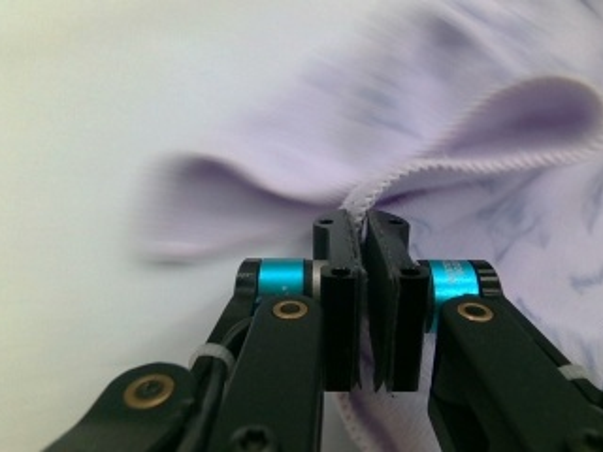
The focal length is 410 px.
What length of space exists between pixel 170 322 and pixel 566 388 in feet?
0.326

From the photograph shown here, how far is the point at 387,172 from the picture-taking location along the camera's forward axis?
135mm

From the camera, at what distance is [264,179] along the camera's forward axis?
0.142m

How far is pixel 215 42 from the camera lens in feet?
0.625

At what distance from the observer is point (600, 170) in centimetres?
17.7

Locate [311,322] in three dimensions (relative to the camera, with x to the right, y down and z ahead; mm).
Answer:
(2, 16, 69)

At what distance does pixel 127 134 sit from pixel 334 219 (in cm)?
9.4

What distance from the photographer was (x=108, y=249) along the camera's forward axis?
130 millimetres

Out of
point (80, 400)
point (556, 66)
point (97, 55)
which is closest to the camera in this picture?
point (80, 400)

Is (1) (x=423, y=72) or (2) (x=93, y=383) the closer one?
(2) (x=93, y=383)

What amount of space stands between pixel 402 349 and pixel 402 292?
1.2cm

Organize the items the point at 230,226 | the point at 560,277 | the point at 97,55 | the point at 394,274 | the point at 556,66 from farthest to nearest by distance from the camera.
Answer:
the point at 556,66, the point at 97,55, the point at 560,277, the point at 230,226, the point at 394,274

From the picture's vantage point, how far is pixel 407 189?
14.5 centimetres

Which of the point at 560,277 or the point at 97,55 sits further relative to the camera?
the point at 97,55

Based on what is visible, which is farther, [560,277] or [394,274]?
[560,277]

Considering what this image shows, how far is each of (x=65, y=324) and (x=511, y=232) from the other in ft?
0.518

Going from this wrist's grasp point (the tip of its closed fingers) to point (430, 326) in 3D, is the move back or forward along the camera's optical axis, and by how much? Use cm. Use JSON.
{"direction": "back", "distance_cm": 3.2}

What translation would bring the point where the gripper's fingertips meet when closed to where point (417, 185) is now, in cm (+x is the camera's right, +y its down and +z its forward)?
(2.7, -2.2, 3.1)

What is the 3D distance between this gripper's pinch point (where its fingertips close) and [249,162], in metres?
0.056

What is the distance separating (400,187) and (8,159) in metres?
0.137

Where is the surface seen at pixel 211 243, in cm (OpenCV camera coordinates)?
(-2.6, 0.5, 12.1)

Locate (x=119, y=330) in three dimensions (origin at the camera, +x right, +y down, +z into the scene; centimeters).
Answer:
(-5.1, 3.0, 11.7)

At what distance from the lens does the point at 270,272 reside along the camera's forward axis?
0.283 ft

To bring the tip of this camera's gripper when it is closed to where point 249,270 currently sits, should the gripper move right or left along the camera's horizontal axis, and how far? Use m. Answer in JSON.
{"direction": "left", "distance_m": 0.025}

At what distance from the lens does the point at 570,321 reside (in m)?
0.142

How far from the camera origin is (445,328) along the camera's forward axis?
7.0cm

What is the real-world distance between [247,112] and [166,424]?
13.8 centimetres
